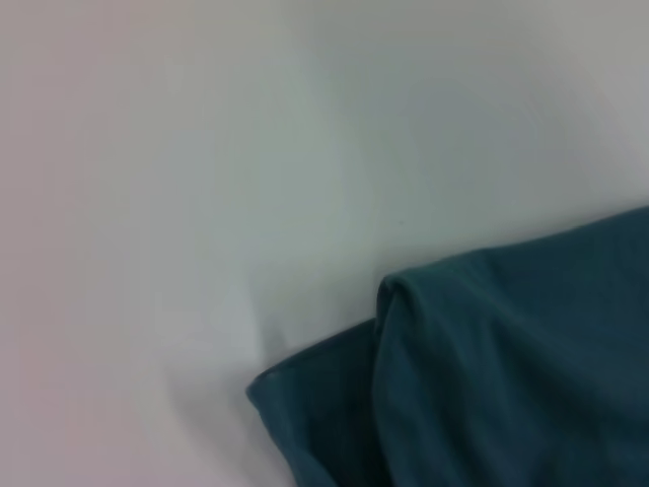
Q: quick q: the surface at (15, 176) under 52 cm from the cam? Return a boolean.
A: True
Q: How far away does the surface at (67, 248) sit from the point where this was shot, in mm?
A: About 217 mm
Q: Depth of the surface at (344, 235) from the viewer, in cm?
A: About 23.9 cm
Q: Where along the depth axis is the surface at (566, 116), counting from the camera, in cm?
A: About 28.6 cm
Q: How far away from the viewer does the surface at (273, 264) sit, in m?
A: About 0.229 m
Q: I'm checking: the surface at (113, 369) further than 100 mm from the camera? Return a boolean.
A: True
